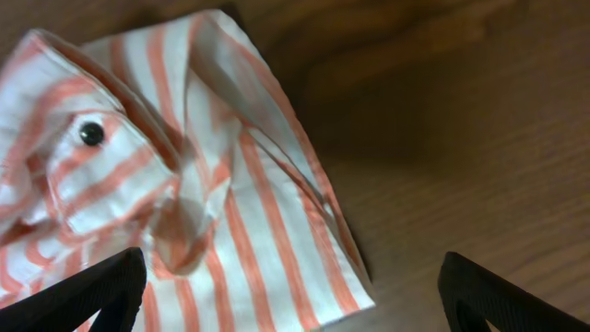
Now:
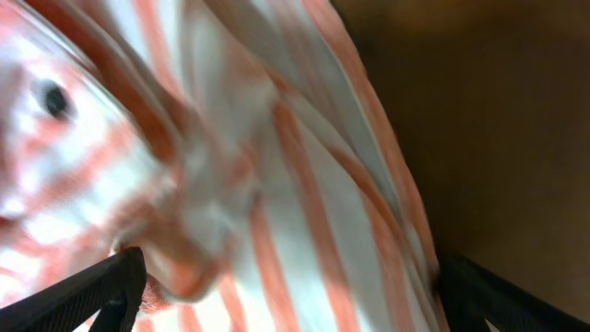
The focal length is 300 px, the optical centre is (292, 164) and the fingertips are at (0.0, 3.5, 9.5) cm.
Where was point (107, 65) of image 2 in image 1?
[131, 109]
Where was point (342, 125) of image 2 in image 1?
[284, 147]
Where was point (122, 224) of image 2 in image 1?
[138, 216]
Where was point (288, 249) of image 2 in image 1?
[249, 225]
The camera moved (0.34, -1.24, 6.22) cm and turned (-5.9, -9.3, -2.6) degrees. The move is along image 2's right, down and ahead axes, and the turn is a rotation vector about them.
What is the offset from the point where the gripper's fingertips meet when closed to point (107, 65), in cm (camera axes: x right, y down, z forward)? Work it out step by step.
Match in image 1: (131, 109)
Lens distortion: small
Corrected for the turn = (131, 109) rotated by (5.9, 9.3, 2.6) degrees = (189, 75)
Disparity in x = 189 - 107 = 82 px
Pixels from centre = 189 - 292 = -103 px
Depth = (focal length × move right - pixels from centre × move ahead) / disparity = (300 × 0.34 - (-103) × 6.22) / 82 = (102 - (-640.66)) / 82 = 742.66 / 82 = 9.1 cm
Right of the camera = (x - centre x) × depth / focal length = (107 - 292) × 9.1 / 300 = -5.6 cm
Down from the camera = (y - centre y) × depth / focal length = (65 - 164) × 9.1 / 300 = -3.0 cm
Offset = (right, down, depth) - fingertips = (-5.6, -3.0, 9.1) - (0.0, 3.5, 9.5) = (-5.6, -6.5, -0.4) cm
Between the fingers? no
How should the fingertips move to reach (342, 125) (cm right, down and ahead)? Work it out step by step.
Match in image 1: (284, 147)
Lens distortion: small
Corrected for the turn = (284, 147) rotated by (5.9, 9.3, 2.6) degrees = (335, 116)
Disparity in y = 116 - 125 = -9 px, too small to triangulate
Depth ≈ 9.4 cm
Right of the camera = (x - centre x) × depth / focal length = (342 - 292) × 9.4 / 300 = 1.6 cm
Down from the camera = (y - centre y) × depth / focal length = (125 - 164) × 9.4 / 300 = -1.2 cm
Offset = (right, down, depth) - fingertips = (1.6, -1.2, 9.4) - (0.0, 3.5, 9.5) = (1.6, -4.7, -0.1) cm
Between the fingers? no
